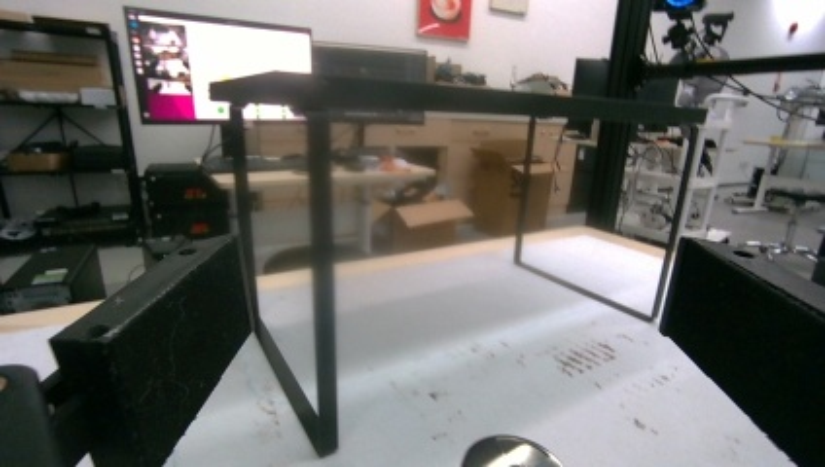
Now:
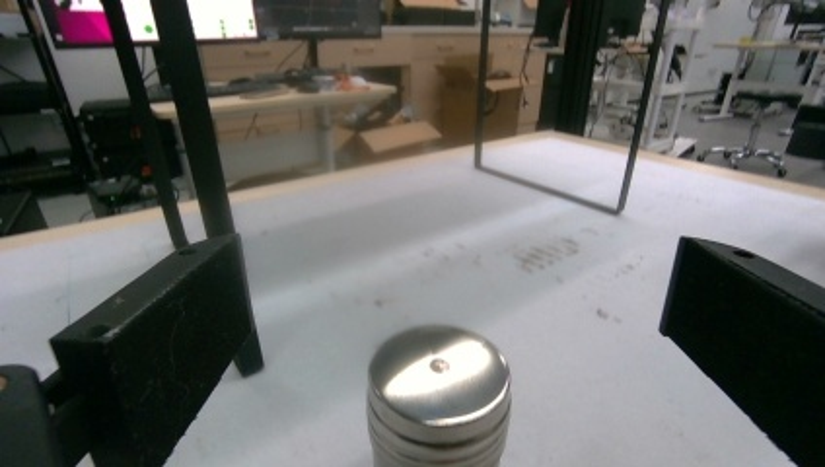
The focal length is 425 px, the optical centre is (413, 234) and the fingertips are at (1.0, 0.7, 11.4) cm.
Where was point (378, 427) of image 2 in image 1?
out of view
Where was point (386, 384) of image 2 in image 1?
out of view
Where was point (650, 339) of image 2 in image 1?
[686, 454]
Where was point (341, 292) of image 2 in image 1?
[399, 382]
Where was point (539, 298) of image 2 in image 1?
[580, 403]
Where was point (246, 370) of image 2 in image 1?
[323, 452]
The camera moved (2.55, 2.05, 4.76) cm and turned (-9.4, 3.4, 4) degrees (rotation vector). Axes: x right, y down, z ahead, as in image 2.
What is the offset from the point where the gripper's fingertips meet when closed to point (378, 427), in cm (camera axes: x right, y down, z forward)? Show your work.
Match in image 1: out of view, so can't triangulate
Depth ≈ 12.0 cm
Right of the camera = (x − centre x) × depth ÷ focal length = (378 − 413) × 12.0 ÷ 425 = -1.0 cm
Down from the camera = (y − centre y) × depth ÷ focal length = (427 − 234) × 12.0 ÷ 425 = 5.4 cm
From the fingertips = (right, down, depth) − fingertips = (-1.0, 5.4, 12.0) − (1.0, 0.7, 11.4) = (-2.0, 4.7, 0.6) cm
Would the fingertips close on that exact spot? no
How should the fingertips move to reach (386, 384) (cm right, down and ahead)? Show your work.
Match in image 1: out of view, so can't triangulate
Depth ≈ 11.9 cm
Right of the camera = (x − centre x) × depth ÷ focal length = (386 − 413) × 11.9 ÷ 425 = -0.8 cm
Down from the camera = (y − centre y) × depth ÷ focal length = (384 − 234) × 11.9 ÷ 425 = 4.2 cm
From the fingertips = (right, down, depth) − fingertips = (-0.8, 4.2, 11.9) − (1.0, 0.7, 11.4) = (-1.8, 3.5, 0.5) cm
Would the fingertips close on that exact spot? no
